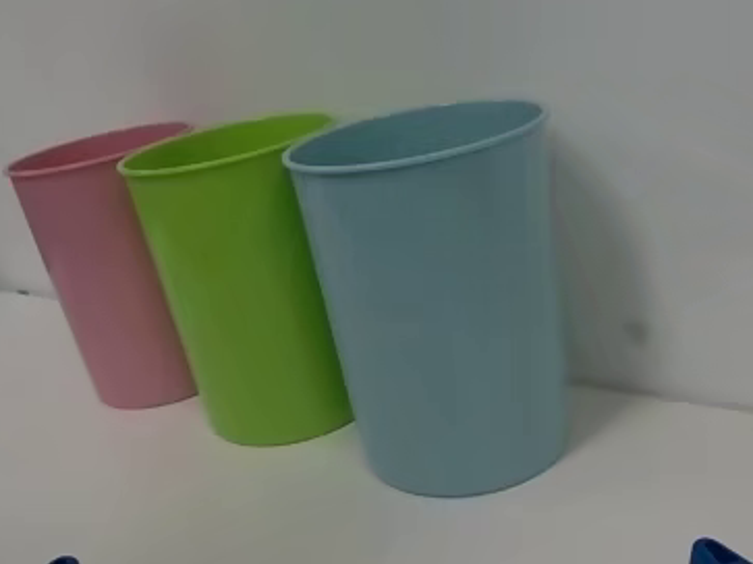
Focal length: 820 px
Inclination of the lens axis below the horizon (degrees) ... 20 degrees
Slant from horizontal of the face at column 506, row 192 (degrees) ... 87 degrees
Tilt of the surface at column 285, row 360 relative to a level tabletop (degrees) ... 90 degrees
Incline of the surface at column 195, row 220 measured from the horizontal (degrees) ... 86 degrees
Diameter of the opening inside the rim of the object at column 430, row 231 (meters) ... 0.154 metres
